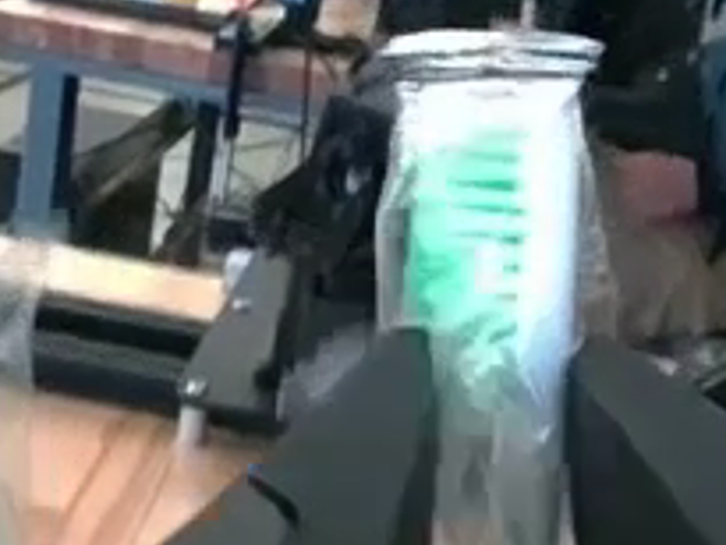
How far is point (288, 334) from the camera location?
53.9cm

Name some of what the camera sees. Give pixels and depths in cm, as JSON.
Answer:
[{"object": "wrapped toothbrush", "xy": [490, 323], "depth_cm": 10.5}]

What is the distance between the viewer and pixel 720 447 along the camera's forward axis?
0.08 meters

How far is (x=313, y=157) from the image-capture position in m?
0.50

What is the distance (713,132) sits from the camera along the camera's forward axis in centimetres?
38.2

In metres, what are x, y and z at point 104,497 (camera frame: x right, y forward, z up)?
(-0.104, 0.472, -0.090)

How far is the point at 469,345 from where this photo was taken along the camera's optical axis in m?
0.10

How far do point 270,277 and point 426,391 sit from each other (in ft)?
1.79

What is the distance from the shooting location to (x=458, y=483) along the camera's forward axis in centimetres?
10.3

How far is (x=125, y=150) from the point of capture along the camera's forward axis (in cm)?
217.5

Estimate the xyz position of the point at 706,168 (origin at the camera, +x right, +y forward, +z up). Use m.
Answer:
(0.118, 0.388, 0.036)

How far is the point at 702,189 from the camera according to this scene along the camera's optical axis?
1.292 feet

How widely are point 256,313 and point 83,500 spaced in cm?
15.1
